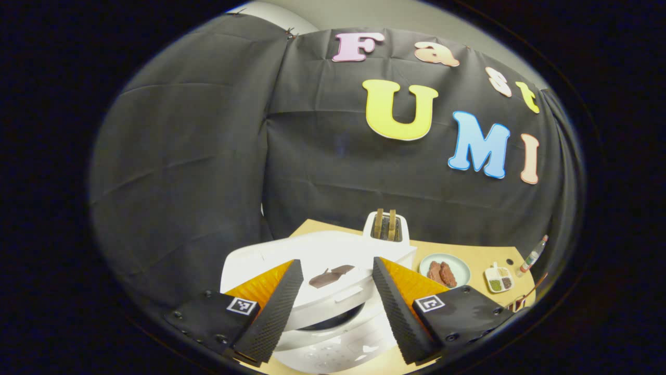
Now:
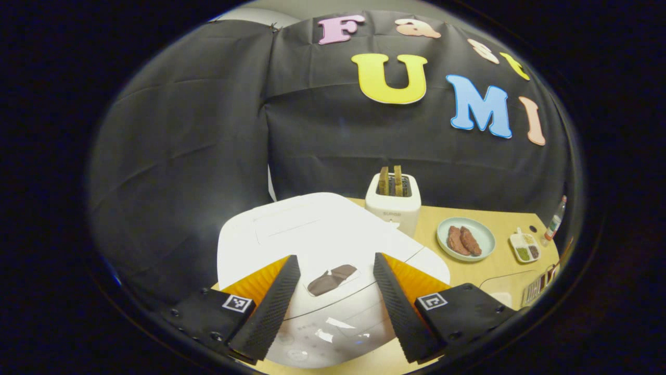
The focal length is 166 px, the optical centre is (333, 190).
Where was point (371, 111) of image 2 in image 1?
[372, 142]
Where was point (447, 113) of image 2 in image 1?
[447, 152]
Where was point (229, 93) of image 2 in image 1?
[233, 104]
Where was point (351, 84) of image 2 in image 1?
[357, 113]
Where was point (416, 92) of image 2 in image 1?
[420, 129]
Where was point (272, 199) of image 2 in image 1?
[263, 219]
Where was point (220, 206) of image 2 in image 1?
[212, 221]
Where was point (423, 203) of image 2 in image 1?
[411, 238]
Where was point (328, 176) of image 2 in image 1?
[321, 204]
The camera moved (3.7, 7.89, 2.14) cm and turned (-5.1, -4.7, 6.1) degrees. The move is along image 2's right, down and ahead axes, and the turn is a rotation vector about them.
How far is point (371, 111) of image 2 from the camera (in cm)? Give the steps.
Same point in image 1: (372, 142)
Lens distortion: too large to triangulate
Depth by eye ~ 63.5 cm
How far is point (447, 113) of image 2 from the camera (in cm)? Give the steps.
Same point in image 1: (447, 152)
Lens distortion: too large to triangulate
Depth by eye ~ 51.7 cm
